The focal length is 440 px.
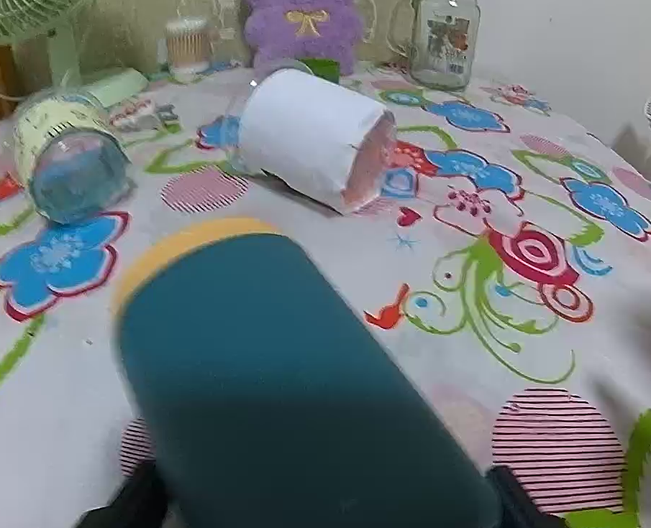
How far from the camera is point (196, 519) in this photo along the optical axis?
0.076m

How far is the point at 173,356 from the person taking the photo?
0.305ft

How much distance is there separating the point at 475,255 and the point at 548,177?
15.0 centimetres

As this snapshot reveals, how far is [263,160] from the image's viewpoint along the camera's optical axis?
0.777 ft

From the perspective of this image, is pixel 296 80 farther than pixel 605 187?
No

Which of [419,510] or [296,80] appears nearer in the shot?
[419,510]

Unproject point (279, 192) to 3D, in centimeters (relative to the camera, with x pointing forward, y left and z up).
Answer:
(25.6, 2.7, 4.2)

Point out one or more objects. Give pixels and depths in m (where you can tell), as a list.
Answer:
- clear patterned cup (65, 159)
- white cup (317, 144): 0.211 m

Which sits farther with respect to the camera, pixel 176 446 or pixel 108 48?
pixel 108 48

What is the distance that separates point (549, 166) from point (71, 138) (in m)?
0.343

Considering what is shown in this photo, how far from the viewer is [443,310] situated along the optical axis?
7.23 inches

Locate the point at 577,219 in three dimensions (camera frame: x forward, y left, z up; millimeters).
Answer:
(261, -167, 36)

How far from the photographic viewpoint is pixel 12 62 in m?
0.466

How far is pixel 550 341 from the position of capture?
17.2 cm

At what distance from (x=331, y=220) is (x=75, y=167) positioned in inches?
5.74

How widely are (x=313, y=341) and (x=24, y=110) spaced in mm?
504

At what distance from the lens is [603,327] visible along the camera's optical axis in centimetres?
18.2

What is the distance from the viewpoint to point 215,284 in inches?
4.07
